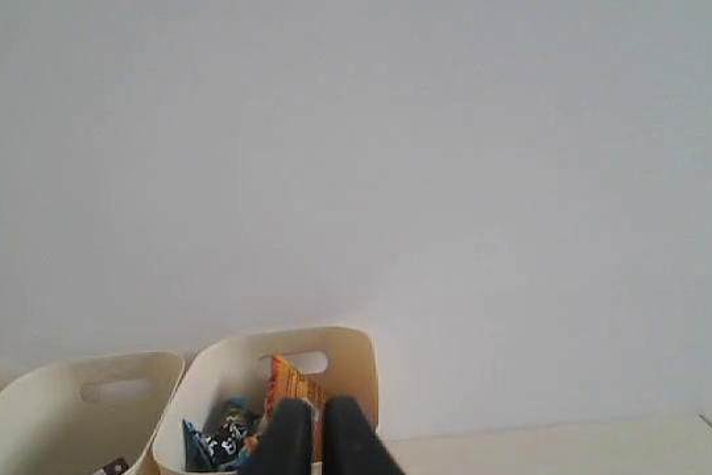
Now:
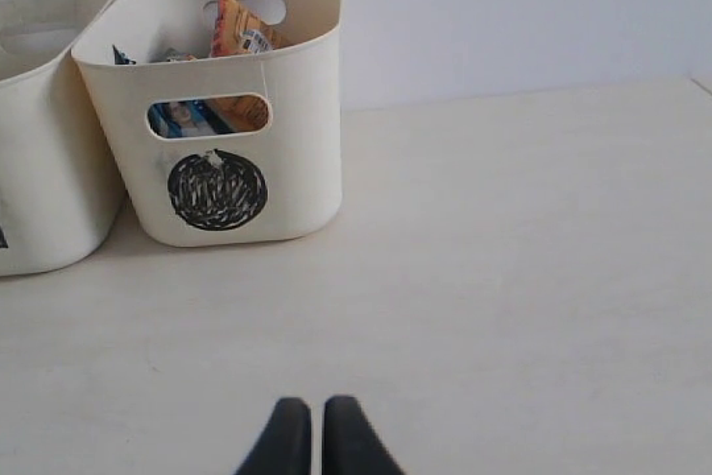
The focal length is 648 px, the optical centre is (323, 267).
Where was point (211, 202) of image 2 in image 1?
out of view
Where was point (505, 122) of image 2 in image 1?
[532, 460]
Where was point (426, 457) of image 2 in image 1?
out of view
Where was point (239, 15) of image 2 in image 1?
[289, 379]
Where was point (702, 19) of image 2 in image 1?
[699, 362]
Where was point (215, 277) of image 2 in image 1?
out of view
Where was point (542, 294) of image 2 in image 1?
out of view
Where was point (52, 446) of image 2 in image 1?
out of view
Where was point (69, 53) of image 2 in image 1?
[149, 451]
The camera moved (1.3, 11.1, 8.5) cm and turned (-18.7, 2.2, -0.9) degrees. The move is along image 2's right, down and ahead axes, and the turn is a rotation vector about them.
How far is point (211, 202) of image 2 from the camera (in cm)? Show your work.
Match in image 1: out of view, so can't triangulate
Estimated depth ≈ 45.5 cm
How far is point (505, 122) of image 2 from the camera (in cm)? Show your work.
Match in image 1: (532, 460)
Lens distortion: small
With the camera's turn undone = (532, 460) rotated by (18.7, -2.2, 0.9) degrees = (495, 245)
Disparity in y = 245 - 122 = 123 px
Pixels from centre = 245 - 267 = -22 px
Depth = (focal length * move down - pixels from centre * move ahead) / disparity = (648 * 11.1 - (-22) * 8.5) / 123 = (7192.8 - (-187)) / 123 = 7379.8 / 123 = 60.0 cm
